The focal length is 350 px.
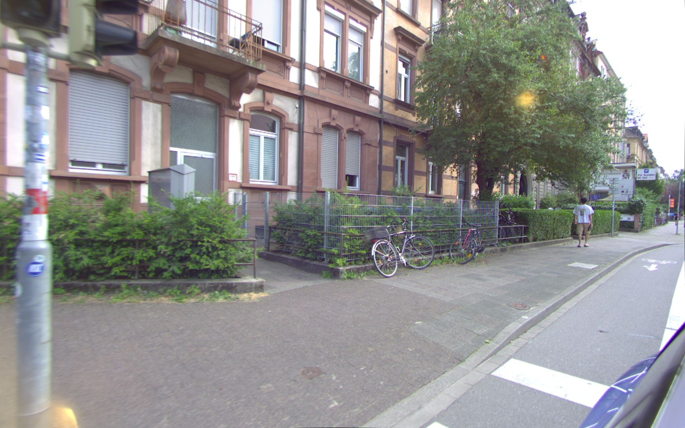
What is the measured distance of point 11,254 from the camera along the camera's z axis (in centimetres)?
490

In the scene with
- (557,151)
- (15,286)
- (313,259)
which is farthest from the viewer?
(557,151)

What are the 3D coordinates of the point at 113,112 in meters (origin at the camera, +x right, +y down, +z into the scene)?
(-4.92, -2.05, 7.75)

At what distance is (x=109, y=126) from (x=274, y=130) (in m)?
4.34

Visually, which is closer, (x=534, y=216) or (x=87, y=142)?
(x=87, y=142)

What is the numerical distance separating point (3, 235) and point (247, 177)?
5456mm

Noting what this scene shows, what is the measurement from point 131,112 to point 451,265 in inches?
308

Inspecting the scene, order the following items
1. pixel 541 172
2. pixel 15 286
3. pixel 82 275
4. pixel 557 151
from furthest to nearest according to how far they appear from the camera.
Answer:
pixel 541 172
pixel 557 151
pixel 82 275
pixel 15 286

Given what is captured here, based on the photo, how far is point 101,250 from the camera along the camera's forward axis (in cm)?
498

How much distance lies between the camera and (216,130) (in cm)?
946

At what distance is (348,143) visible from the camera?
12.7m

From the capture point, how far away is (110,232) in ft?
16.1

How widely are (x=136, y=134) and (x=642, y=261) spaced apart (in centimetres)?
1361

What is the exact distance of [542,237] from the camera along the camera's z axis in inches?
501

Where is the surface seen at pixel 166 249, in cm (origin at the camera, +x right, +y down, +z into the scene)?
(-248, 56, 514)

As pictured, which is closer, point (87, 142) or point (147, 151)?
point (87, 142)

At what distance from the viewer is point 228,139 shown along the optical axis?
944 centimetres

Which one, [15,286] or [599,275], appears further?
[599,275]

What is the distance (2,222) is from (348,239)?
208 inches

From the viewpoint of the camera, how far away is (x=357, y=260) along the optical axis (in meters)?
6.78

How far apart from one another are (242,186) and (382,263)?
477 cm

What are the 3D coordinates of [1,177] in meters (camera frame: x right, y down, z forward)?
(-5.98, -0.55, 6.30)

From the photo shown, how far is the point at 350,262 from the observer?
6.73m
